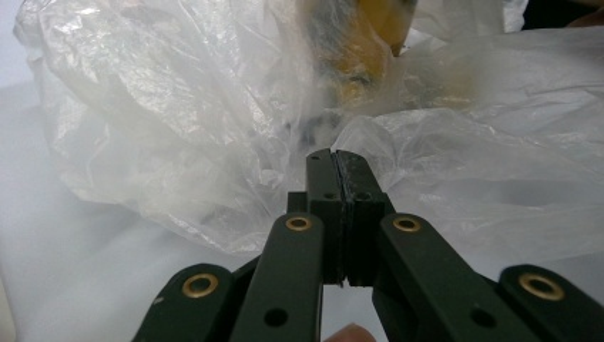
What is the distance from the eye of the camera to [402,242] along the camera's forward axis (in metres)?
0.065

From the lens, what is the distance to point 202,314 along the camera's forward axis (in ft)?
0.166

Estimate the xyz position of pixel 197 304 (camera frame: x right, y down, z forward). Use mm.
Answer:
(-18, 23, 53)

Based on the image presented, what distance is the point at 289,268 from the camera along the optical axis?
5.8 centimetres

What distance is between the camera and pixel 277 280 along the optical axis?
5.6 cm

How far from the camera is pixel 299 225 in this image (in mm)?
74

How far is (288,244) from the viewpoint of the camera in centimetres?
6.5

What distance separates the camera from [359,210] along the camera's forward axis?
77 millimetres

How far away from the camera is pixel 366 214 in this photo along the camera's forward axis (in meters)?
0.078

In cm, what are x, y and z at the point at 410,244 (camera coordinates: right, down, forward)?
(2.3, 1.6, 6.5)

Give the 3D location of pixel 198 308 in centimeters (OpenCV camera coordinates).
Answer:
(-1.7, 2.3, 5.2)

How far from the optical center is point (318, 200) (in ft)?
0.254
